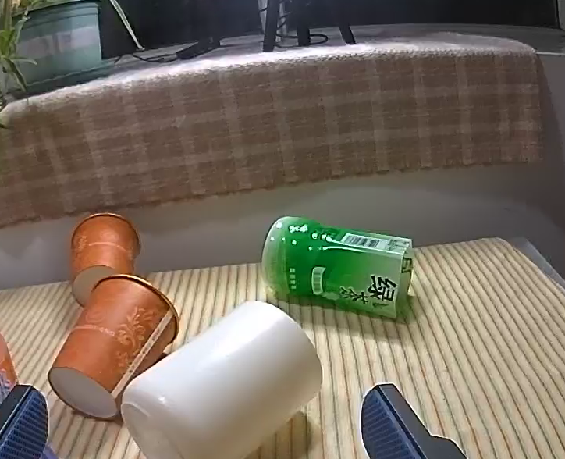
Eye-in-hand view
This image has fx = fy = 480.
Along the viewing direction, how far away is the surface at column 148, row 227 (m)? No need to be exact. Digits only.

0.50

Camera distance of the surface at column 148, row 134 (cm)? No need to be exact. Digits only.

46

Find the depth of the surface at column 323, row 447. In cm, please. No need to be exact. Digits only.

26

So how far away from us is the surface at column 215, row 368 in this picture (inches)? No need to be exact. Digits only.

9

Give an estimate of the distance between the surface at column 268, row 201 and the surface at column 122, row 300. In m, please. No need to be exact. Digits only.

0.22

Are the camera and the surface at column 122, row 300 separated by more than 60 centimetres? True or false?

False.

